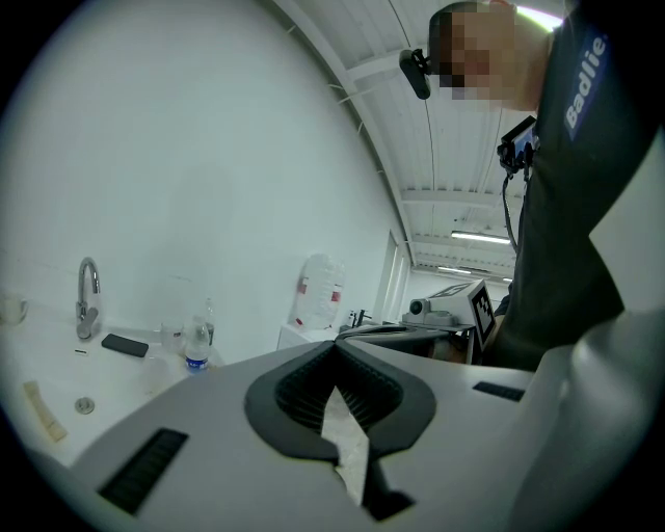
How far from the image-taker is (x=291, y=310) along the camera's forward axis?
3.170 feet

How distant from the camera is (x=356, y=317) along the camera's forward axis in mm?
1742

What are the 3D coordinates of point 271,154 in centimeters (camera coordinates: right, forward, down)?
(-31.9, 69.3, -58.0)

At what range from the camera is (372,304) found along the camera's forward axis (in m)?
2.338

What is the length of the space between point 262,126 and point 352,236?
1.173 m

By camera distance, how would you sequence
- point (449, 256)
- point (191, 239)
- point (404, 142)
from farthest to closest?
1. point (449, 256)
2. point (404, 142)
3. point (191, 239)

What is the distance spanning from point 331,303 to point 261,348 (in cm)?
48.9

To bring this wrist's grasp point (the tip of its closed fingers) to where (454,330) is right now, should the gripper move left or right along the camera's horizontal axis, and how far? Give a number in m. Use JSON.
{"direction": "right", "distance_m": 0.119}

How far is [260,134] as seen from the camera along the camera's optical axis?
0.612 meters

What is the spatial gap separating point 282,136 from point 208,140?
1.373ft

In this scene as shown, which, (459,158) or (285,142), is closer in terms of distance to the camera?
(285,142)

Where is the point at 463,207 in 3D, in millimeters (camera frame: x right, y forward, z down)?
(2312, 2191, -1009)

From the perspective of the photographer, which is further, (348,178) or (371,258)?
(371,258)

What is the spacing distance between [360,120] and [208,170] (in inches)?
65.01

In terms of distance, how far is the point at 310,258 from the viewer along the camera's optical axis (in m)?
0.971

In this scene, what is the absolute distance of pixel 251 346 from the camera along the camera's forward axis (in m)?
0.738

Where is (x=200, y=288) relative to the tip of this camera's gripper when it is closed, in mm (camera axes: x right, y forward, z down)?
(-541, 407, 43)

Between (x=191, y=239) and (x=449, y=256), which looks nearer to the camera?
(x=191, y=239)

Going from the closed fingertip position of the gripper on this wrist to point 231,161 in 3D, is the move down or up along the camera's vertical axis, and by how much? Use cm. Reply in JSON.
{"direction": "up", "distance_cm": 50.3}

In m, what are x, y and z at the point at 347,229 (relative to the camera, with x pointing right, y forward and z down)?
(0.140, 1.436, -0.331)

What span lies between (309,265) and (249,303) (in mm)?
406

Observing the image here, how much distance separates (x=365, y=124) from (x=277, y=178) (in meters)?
1.250

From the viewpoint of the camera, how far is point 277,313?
87.8 cm

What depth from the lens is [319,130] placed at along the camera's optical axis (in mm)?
941

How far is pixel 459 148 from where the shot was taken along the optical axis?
126.2cm

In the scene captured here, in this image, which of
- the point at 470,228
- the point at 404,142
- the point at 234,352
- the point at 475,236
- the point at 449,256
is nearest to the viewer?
the point at 234,352

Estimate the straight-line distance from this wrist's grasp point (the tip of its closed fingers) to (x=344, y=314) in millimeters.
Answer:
1560
